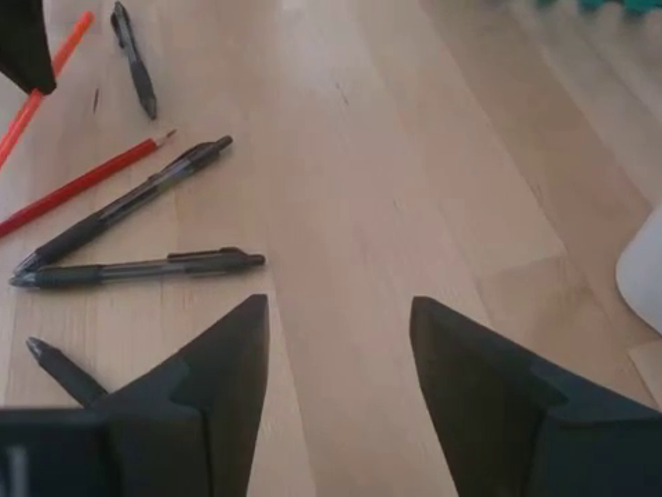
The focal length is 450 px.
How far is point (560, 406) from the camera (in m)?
0.059
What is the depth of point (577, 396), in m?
0.061
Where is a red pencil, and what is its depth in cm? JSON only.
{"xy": [51, 200], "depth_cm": 26.8}
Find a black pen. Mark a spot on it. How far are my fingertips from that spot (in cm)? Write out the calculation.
Where the fingertips would meet: pixel (348, 325), depth: about 10.9 cm
Black pen: pixel (202, 153), depth: about 26.4 cm
Ahead = object depth - fingertip depth = 26.4 - 10.9 = 15.5 cm
Right of the fingertips: about -7.1 cm
Down from the fingertips: about -7.5 cm
Total distance = sqrt(ahead^2 + right^2 + down^2) = sqrt(15.5^2 + (-7.1)^2 + (-7.5)^2) = 18.6 cm
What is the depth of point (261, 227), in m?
0.241
